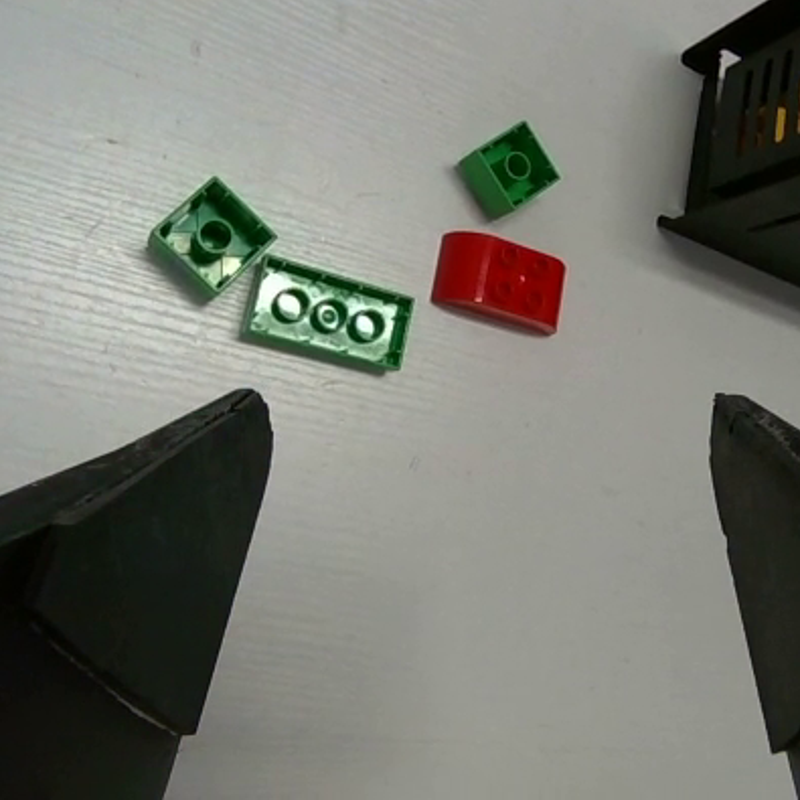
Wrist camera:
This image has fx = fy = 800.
To get the square green brick at (x=213, y=237) more centred, should the arm rotate the camera a bit left?
Answer: yes
When adding a border on one side to centre the square green brick at (x=213, y=237), which side is left without a border, right or left?
Answer: right
